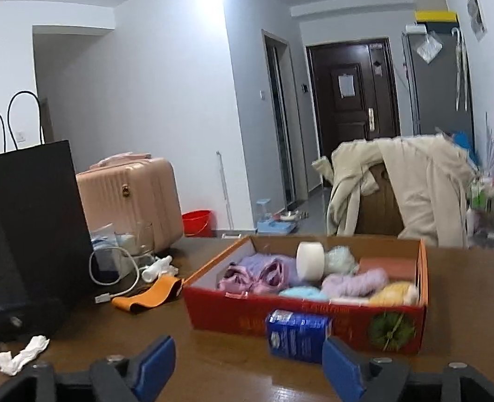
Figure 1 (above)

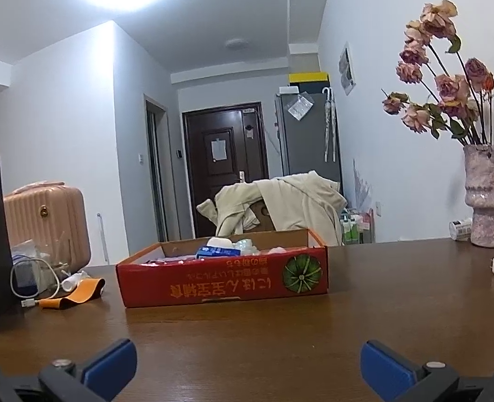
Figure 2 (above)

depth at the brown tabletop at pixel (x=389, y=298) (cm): 44
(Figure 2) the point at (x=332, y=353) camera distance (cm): 31
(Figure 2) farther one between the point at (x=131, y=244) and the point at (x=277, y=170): point at (x=277, y=170)
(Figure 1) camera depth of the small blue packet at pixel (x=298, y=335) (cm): 37
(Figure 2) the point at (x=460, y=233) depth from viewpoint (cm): 77
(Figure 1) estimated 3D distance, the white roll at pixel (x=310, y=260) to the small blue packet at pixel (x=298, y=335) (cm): 18
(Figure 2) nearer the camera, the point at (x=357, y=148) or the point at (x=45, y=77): point at (x=357, y=148)
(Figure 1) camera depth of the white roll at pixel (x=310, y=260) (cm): 53
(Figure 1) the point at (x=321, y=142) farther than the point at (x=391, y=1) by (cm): 121
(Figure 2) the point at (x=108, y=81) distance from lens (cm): 293
